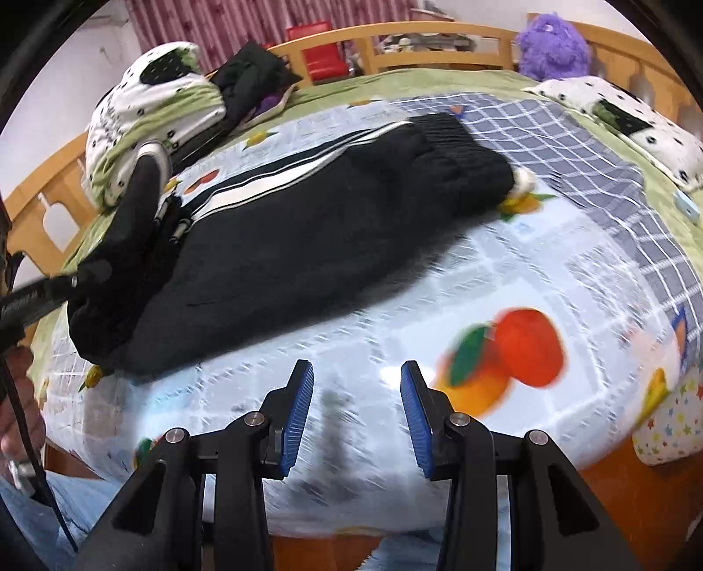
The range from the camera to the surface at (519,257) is 16.9cm.
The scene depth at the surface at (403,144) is 21.5cm.
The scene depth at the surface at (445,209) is 17.7cm.
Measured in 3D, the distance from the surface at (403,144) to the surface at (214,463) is 25.7cm.
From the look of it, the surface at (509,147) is 29.1cm from the camera.
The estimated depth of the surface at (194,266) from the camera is 20.5cm.
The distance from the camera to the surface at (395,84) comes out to 66.0cm.
